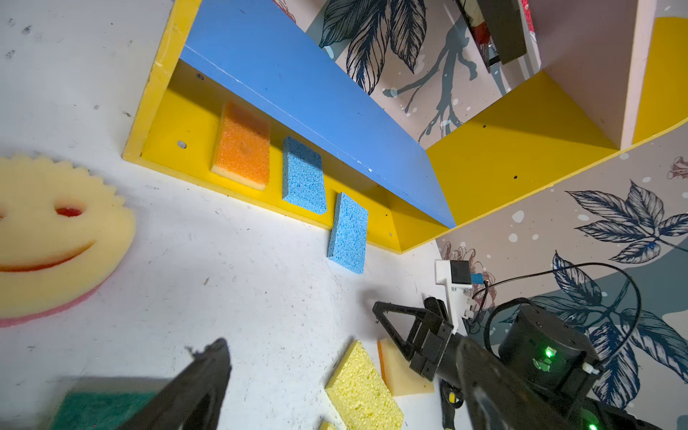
### Check whether the distance from the camera to the surface at (81, 142) exceeds 10 centimetres. Return a boolean.
true

### Which is closest to the camera between the surface at (611, 299) and the smiley sponge at (56, 238)?
The nearer one is the smiley sponge at (56, 238).

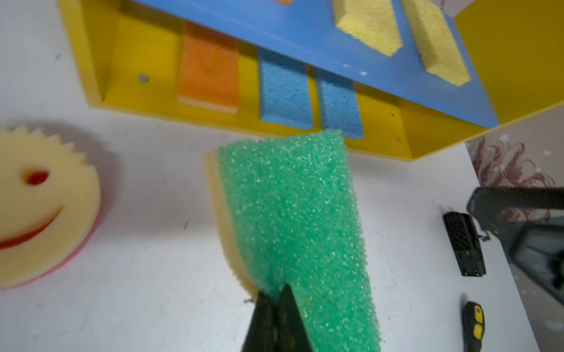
### Check whether the distance from the camera to the orange sponge at (209, 70) exceeds 12 centimetres. Return a boolean.
true

### Which is closest to the camera between the blue sponge at (285, 93) and the smiley sponge at (14, 205)?
The nearer one is the smiley sponge.

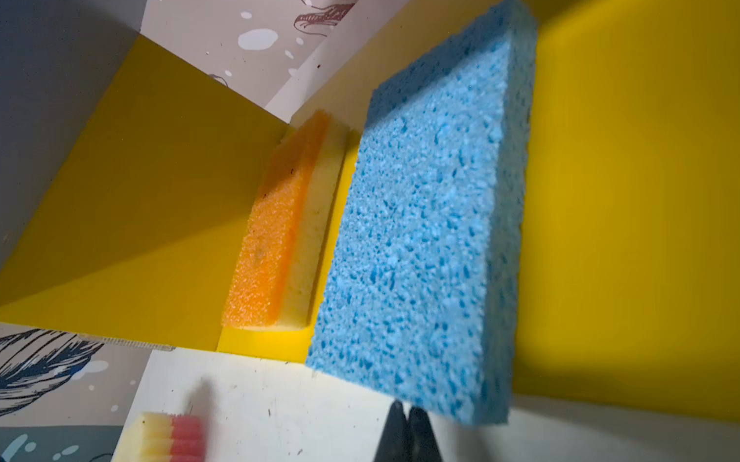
### Check whether the distance from the camera to the shelf at (702, 194) exceeds 2.8 centimetres. Return a boolean.
true

### Which is closest to the camera between the orange sponge at (270, 243) and the blue sponge at (427, 223)?
The nearer one is the blue sponge.

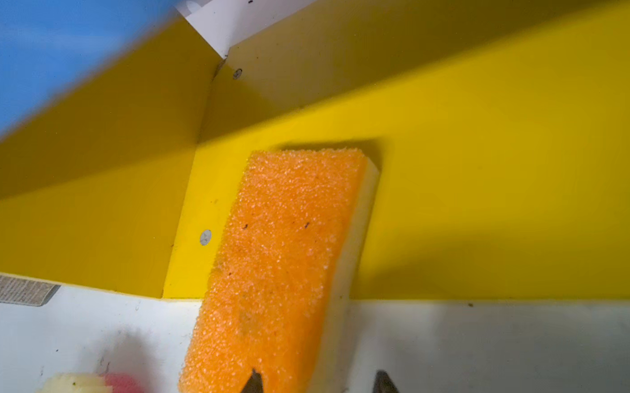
### Check whether the distance from the camera to the shelf at (541, 205) exceeds 30 centimetres. Return a boolean.
false

### Which is closest to the camera between the surface at (235, 110) and the orange sponge at (284, 284)?
The nearer one is the orange sponge at (284, 284).

